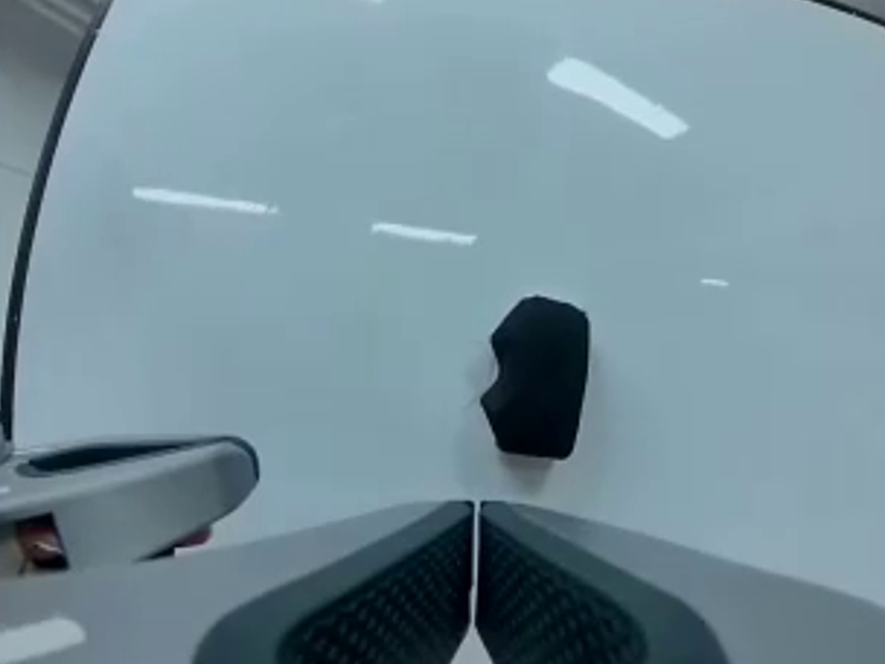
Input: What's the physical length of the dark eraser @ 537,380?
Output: 11.9 centimeters
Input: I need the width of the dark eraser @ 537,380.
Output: 6.7 centimeters
